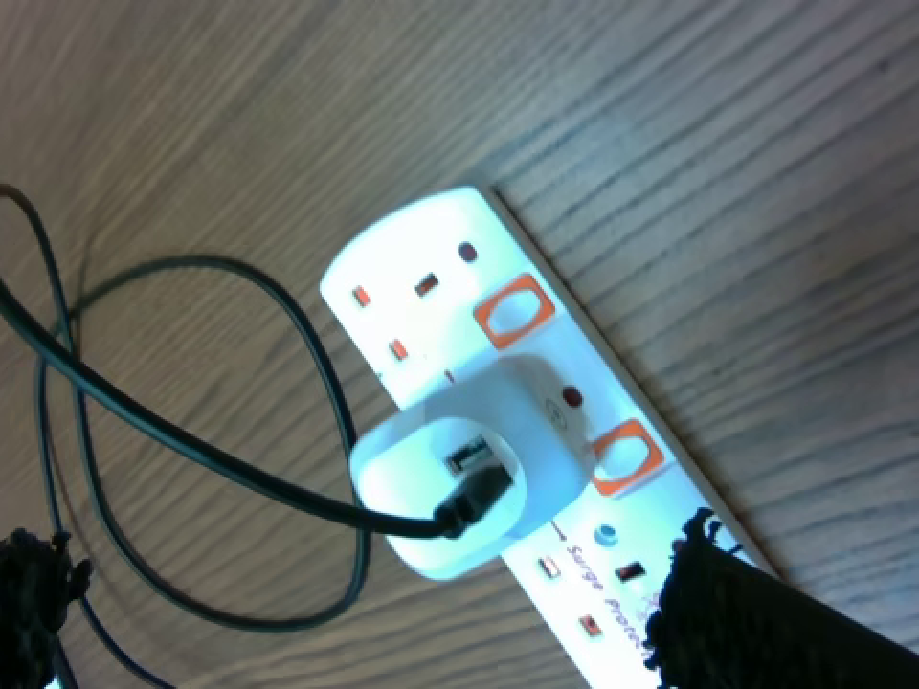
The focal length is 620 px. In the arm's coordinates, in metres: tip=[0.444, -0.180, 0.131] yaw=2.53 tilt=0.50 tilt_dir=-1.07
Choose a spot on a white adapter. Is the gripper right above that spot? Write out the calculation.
White adapter: at (493, 422)
Going straight down, the gripper lands at: (503, 417)
Error right in the picture ≈ -0.002 m
Error up in the picture ≈ -0.002 m
Picture right, in the arm's axes = (cos(yaw), sin(yaw)) = (cos(2.53), sin(2.53)) = (-0.819, 0.574)
Picture up, in the arm's axes = (-sin(yaw), cos(yaw)) = (-0.574, -0.819)
Move = error right × picture right + error up × picture up = -0.002 × (-0.819, 0.574) + (-0.002) × (-0.574, -0.819) = (0.003, 0.000) m
Goal = tip + move = (0.444, -0.180) + (0.003, 0.000) = (0.447, -0.180) m
Length of the move = √(0.003² + 0.000²) = 0.003 m
Lined up (within 0.02 m)? 0.003 < 0.02, so yes
